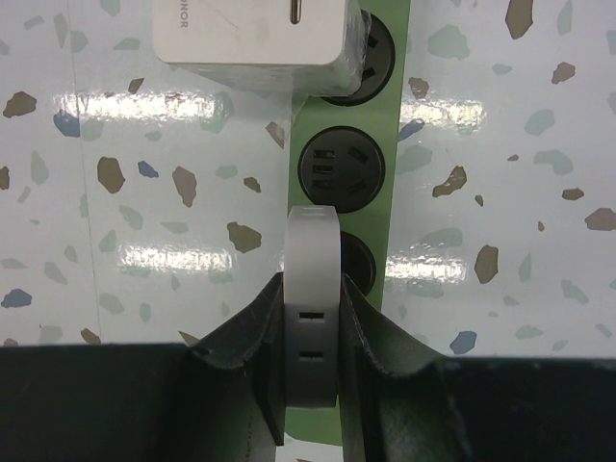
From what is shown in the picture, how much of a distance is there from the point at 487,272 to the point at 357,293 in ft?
0.363

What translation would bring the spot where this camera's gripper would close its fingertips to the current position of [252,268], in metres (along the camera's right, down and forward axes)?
(-0.033, -0.001, 0.055)

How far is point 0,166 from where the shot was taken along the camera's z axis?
0.200 m

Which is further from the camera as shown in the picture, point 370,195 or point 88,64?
point 88,64

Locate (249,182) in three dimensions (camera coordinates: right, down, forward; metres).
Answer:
(-0.034, -0.028, 0.195)

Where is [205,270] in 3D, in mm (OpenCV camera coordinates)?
(-60, 19, 207)

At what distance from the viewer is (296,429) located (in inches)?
7.63

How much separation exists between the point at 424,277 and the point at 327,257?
0.335 feet

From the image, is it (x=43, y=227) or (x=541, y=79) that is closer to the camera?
(x=541, y=79)

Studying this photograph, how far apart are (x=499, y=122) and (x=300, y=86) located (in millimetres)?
106

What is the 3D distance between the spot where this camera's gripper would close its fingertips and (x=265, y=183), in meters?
0.068

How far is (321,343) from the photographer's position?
0.115 meters

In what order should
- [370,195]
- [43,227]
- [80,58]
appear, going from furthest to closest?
[43,227] > [80,58] > [370,195]

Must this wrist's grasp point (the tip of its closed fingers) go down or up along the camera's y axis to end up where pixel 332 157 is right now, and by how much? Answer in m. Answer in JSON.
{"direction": "up", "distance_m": 0.051}

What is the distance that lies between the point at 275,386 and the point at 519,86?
17.2cm

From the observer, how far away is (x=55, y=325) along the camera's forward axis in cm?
21.9

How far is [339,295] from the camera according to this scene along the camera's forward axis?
0.114 meters

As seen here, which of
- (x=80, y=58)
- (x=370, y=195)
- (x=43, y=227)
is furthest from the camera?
(x=43, y=227)

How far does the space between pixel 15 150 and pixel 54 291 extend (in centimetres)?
7.9

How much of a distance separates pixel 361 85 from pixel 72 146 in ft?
0.502

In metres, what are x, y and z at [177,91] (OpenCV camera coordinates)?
(-0.069, -0.072, 0.187)

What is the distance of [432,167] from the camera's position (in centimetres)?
18.8

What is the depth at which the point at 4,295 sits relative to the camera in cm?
21.7

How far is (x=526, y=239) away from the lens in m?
0.193

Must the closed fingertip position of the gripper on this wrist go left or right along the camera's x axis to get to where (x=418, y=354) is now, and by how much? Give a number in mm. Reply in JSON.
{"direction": "right", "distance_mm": 22}

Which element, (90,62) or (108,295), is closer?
(90,62)

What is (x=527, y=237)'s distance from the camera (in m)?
0.193
